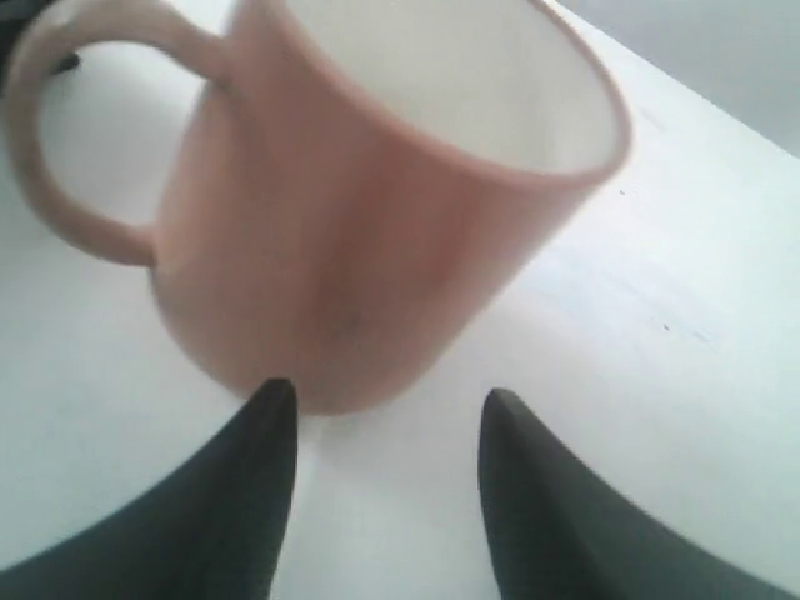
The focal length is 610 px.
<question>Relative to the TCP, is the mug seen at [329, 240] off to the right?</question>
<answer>no</answer>
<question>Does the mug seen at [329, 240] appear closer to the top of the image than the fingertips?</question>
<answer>yes</answer>
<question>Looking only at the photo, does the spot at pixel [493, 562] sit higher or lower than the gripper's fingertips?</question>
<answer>lower</answer>
